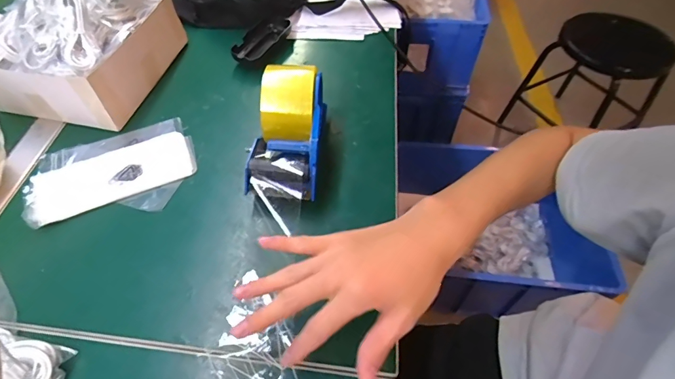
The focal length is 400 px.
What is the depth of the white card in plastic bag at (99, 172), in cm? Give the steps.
Edges: (24, 200), (193, 148)
Physical size: about 21.2 cm
Apparent size = sqrt((193 - 24)^2 + (200 - 148)^2) = 177 px
Depth = focal length * physical size / apparent size = 400 * 21.2 / 177 = 47.9 cm
